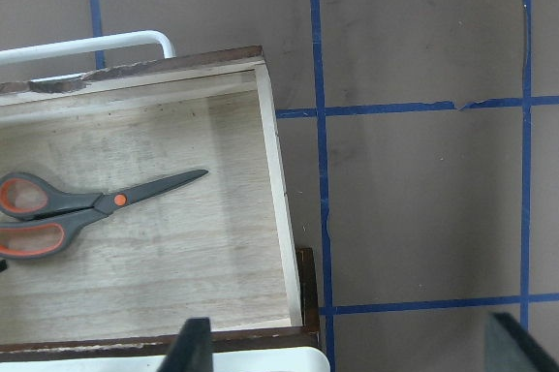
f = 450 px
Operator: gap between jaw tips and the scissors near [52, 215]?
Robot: 0.34 m
